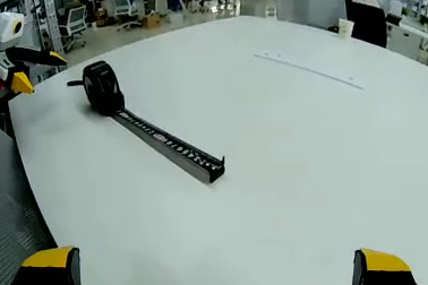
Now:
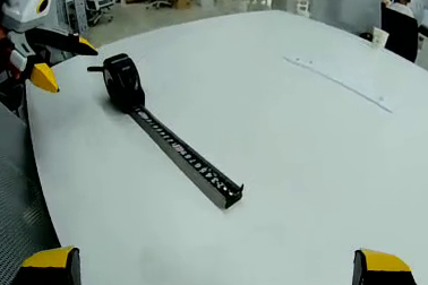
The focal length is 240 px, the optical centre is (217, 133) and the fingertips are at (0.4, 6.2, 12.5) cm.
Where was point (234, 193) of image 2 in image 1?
[217, 167]
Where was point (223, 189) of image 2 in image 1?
[206, 165]
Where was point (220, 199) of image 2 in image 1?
[204, 175]
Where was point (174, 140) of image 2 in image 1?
[155, 131]
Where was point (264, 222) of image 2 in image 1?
[249, 192]
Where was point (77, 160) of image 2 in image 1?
[64, 161]
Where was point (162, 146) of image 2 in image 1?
[144, 138]
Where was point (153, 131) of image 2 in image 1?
[134, 127]
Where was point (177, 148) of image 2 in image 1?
[158, 138]
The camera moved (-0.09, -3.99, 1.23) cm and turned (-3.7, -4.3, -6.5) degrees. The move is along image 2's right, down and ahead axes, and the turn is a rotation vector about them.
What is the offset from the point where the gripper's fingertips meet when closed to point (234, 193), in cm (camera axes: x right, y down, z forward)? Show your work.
In image 1: (217, 167)
Lens distortion: small
With the camera's turn undone = (217, 167) rotated by (3.7, 4.3, 6.5) degrees = (232, 152)
Parallax in y = 152 - 193 = -41 px
Pixels from centre = 152 - 133 = 19 px
Depth = (focal length * move down - pixels from centre * move ahead) / parallax = (240 * (-3.99) - 19 * 1.23) / (-41) = (-957.6 - 23.37) / (-41) = -980.97 / (-41) = 23.9 cm
Right of the camera ≈ 1.8 cm
Down from the camera ≈ 6.1 cm
Offset = (right, down, depth) - fingertips = (1.8, 6.1, 23.9) - (0.4, 6.2, 12.5) = (1.4, -0.1, 11.4) cm
Would closing now pinch that exact spot? no
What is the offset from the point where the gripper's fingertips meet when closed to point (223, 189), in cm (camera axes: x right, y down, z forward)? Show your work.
In image 1: (206, 165)
Lens distortion: small
With the camera's turn undone = (206, 165) rotated by (3.7, 4.3, 6.5) degrees = (221, 149)
Parallax in y = 149 - 189 = -40 px
Pixels from centre = 149 - 133 = 16 px
Depth = (focal length * move down - pixels from centre * move ahead) / parallax = (240 * (-3.99) - 16 * 1.23) / (-40) = (-957.6 - 19.68) / (-40) = -977.28 / (-40) = 24.4 cm
Right of the camera = (x - centre x) * depth / focal length = (223 - 217) * 24.4 / 240 = 0.6 cm
Down from the camera = (y - centre y) * depth / focal length = (189 - 133) * 24.4 / 240 = 5.7 cm
Offset = (right, down, depth) - fingertips = (0.6, 5.7, 24.4) - (0.4, 6.2, 12.5) = (0.2, -0.5, 11.9) cm
Would closing now pinch that exact spot? no
